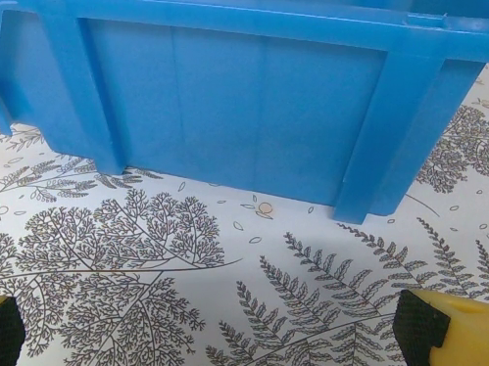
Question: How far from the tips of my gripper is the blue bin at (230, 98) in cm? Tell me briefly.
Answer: It's 10.1 cm.

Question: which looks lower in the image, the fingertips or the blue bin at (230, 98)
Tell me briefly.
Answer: In the image, the fingertips appear lower than the blue bin at (230, 98).

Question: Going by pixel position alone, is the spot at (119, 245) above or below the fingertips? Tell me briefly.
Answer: The spot at (119, 245) appears above the fingertips in the 2D image.

